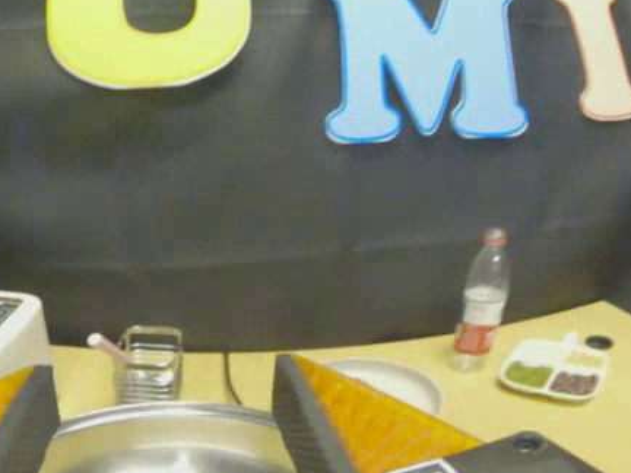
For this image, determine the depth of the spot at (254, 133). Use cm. Judging by eye, the spot at (254, 133) is 66.4 cm from the camera.
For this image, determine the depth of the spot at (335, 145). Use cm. Judging by eye, the spot at (335, 145) is 70.0 cm from the camera.
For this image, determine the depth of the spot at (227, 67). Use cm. Judging by eye, the spot at (227, 67) is 62.2 cm from the camera.
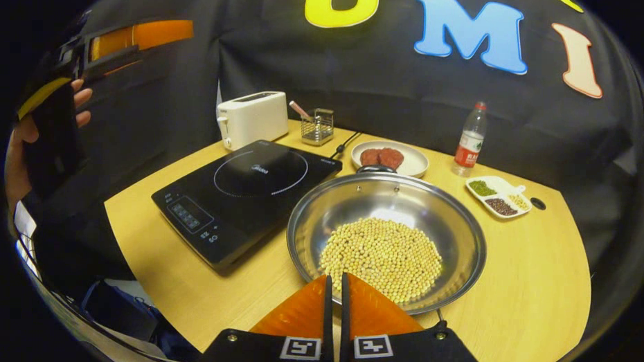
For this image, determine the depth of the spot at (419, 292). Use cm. Judging by eye, the spot at (419, 292) is 22.6 cm from the camera.
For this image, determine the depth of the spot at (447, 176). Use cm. Judging by eye, the spot at (447, 176) is 52.8 cm from the camera.
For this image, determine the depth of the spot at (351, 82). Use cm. Judging by eye, the spot at (351, 82) is 70.0 cm from the camera.
